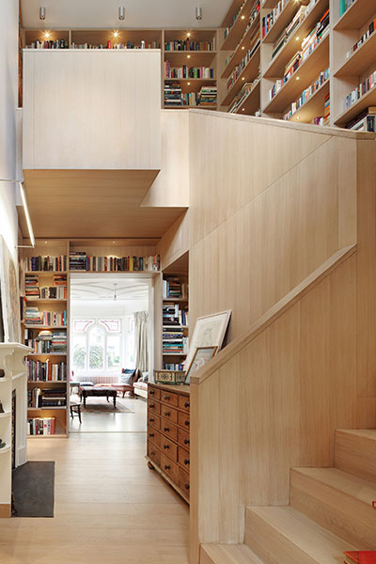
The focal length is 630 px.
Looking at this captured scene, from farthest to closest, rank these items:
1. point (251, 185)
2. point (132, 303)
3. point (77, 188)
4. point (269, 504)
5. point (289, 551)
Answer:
1. point (132, 303)
2. point (77, 188)
3. point (251, 185)
4. point (269, 504)
5. point (289, 551)

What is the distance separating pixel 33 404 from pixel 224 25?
608 centimetres

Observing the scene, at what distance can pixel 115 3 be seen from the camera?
29.7 feet

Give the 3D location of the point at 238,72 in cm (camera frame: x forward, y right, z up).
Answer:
(849, 68, 282)

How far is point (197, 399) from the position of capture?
3.19 meters

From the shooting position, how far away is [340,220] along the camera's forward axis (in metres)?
3.24

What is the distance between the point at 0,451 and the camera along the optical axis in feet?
13.9

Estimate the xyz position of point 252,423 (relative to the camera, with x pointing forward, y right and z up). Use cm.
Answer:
(314, 32, -71)

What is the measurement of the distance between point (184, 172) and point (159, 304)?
2.54 meters

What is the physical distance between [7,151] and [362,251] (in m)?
3.84

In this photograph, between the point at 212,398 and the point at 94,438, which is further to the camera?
the point at 94,438

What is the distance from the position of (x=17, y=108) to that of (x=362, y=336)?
5.04m

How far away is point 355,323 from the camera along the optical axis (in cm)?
314

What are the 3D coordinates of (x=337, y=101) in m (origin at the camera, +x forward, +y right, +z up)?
(5.07, 1.21, 1.46)

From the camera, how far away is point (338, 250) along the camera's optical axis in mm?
3211

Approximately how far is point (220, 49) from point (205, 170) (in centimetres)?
404

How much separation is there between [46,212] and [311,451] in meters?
5.13

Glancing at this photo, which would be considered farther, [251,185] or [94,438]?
[94,438]

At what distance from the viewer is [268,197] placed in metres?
4.30

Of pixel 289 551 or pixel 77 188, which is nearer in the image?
pixel 289 551

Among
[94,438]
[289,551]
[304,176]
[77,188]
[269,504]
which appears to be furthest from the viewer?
[94,438]

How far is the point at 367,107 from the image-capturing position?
4.66m

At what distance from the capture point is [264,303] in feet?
14.0
